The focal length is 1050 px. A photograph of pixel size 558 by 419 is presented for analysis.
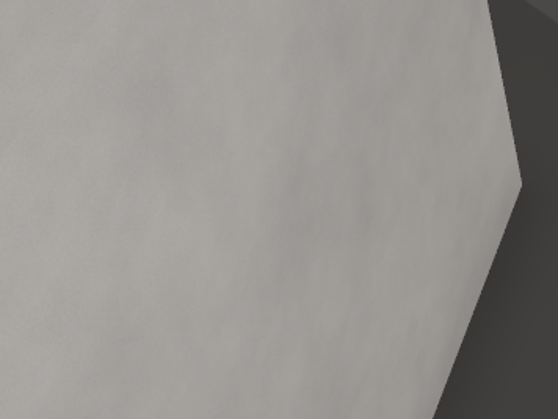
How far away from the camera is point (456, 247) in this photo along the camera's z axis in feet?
1.830

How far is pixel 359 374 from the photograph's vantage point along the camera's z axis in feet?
1.544

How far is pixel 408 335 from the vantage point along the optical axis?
1.695 feet

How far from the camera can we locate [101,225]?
0.949ft

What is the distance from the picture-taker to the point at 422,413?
0.559m

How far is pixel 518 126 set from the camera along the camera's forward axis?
2.216ft

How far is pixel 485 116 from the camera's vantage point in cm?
55.9
